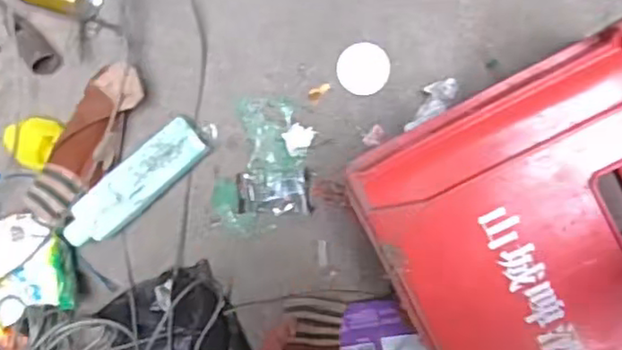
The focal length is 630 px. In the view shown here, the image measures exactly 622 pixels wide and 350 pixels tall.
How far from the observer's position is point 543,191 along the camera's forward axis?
1.670 feet

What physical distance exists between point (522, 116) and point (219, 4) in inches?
17.06

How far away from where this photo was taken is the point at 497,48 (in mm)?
730

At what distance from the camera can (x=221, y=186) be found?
2.673ft

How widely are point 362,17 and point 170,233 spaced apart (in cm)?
36.8

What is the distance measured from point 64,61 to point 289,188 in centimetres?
33.4

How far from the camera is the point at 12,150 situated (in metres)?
0.825

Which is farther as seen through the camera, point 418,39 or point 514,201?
point 418,39

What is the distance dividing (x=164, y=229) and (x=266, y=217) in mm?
138

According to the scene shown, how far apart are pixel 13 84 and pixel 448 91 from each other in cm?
57.1

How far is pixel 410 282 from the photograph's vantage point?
54.6 cm

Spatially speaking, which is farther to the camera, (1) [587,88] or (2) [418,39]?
(2) [418,39]

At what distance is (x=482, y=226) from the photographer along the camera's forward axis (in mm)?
527

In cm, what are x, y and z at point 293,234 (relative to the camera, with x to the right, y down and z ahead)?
(-2.0, 7.4, 79.9)

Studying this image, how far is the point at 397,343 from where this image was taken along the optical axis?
0.760 m

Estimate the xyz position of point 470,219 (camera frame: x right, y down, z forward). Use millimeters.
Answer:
(136, 37, 529)

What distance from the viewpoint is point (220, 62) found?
80.5cm

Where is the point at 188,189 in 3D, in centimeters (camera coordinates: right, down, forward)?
(-15.5, 1.8, 82.0)

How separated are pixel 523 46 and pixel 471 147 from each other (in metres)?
0.260

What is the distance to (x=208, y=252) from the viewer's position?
2.700 feet

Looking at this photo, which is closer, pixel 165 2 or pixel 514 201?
pixel 514 201
